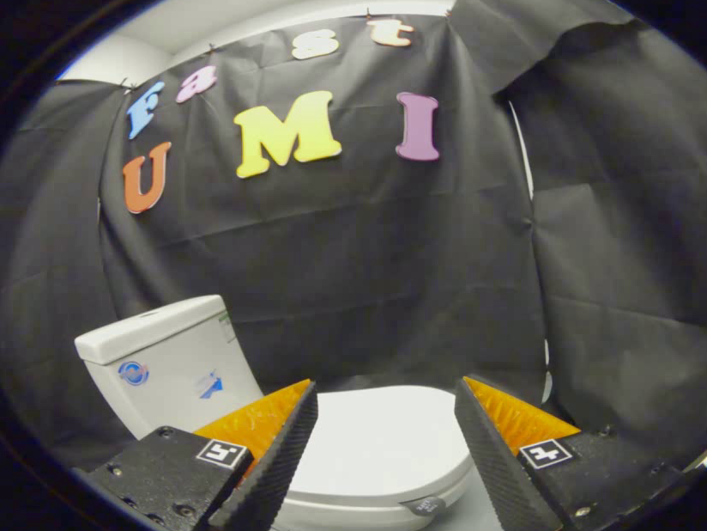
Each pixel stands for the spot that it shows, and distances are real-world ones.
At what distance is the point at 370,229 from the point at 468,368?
2.524ft

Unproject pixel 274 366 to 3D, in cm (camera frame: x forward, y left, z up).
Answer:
(108.3, 35.1, -48.7)

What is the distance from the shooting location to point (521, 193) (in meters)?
0.78

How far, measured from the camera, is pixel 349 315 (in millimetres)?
1033

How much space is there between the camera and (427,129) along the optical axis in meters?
0.88

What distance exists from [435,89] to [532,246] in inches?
31.34

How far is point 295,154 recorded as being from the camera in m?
0.92

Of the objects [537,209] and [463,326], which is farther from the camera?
[463,326]

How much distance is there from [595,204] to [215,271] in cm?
131.1

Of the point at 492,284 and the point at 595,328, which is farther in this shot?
the point at 492,284

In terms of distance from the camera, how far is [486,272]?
939mm

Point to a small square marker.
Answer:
[220,454]

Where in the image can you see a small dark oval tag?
(426, 505)

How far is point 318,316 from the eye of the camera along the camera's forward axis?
3.402ft

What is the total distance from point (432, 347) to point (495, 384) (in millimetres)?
350

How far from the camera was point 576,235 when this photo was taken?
598 millimetres

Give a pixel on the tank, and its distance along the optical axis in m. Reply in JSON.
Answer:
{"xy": [166, 363], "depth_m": 0.352}

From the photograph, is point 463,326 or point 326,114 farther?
point 463,326

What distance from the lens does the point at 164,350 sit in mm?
358

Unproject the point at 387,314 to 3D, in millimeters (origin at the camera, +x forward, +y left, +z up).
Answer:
(1027, -126, -210)
